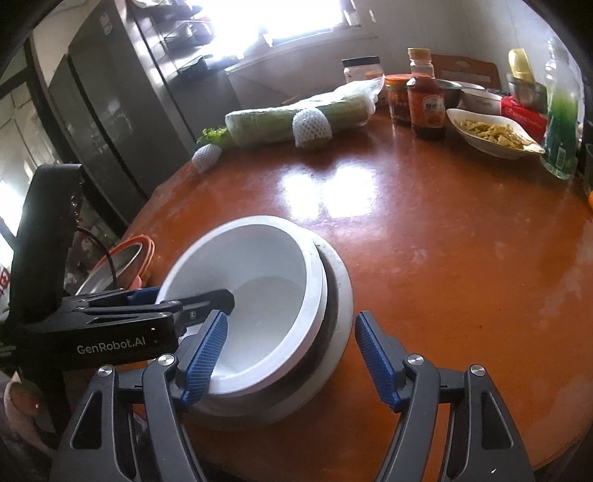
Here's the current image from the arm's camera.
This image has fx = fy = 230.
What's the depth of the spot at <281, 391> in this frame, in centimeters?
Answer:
Approximately 8.6 centimeters.
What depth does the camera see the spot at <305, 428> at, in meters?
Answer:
Approximately 0.109 meters.
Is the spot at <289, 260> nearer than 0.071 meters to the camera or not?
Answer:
Nope.
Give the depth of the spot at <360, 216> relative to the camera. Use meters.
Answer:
Approximately 0.214 meters.
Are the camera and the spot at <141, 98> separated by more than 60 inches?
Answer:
Nope.
